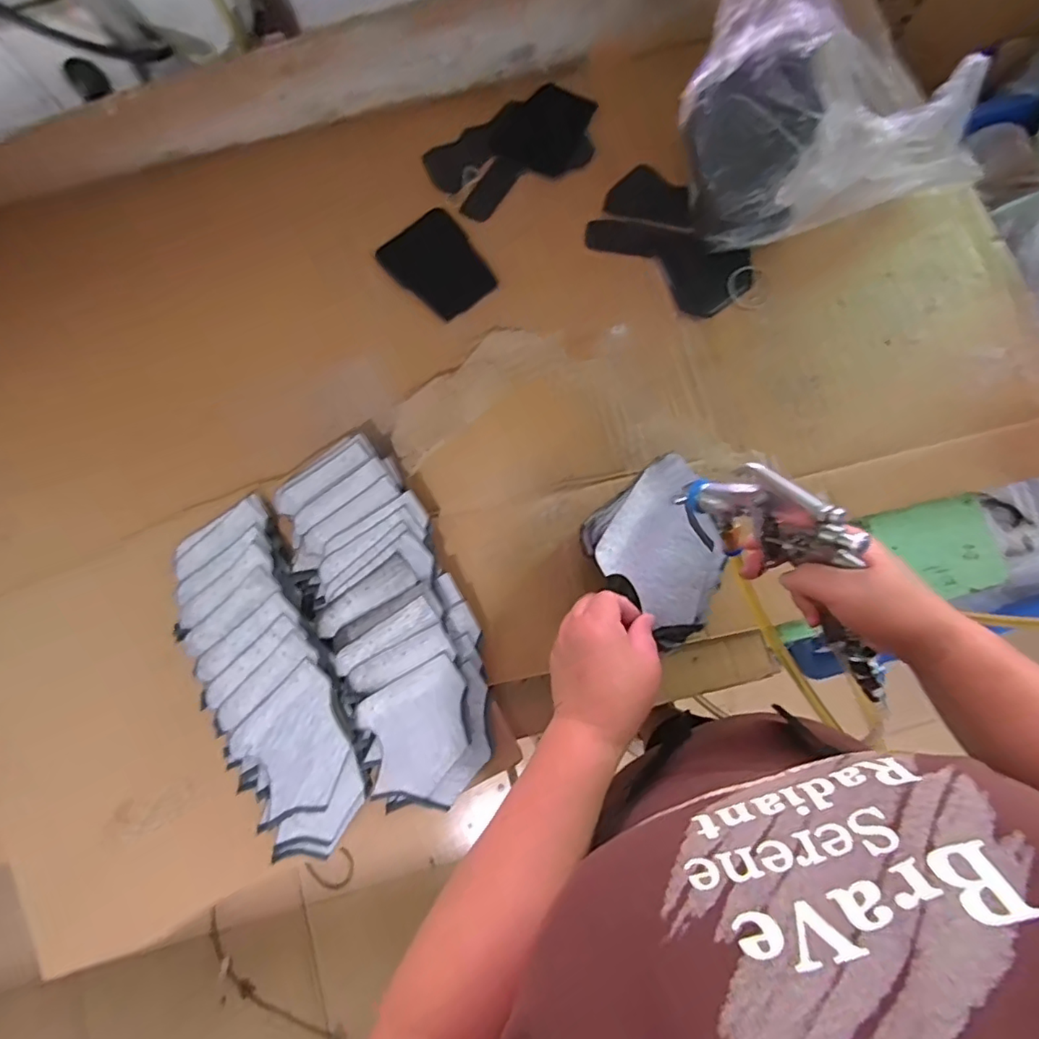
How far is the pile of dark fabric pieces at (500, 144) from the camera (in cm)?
66.9
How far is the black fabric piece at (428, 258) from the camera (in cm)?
64.4
